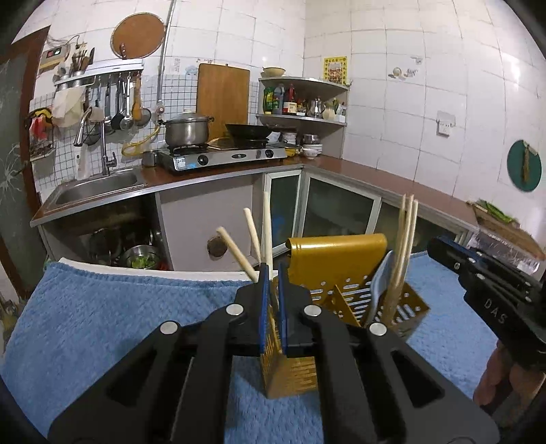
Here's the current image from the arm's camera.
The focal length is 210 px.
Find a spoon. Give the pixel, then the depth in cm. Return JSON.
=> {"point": [382, 279], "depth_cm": 20.2}
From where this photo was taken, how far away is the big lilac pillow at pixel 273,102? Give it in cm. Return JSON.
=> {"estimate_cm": null}
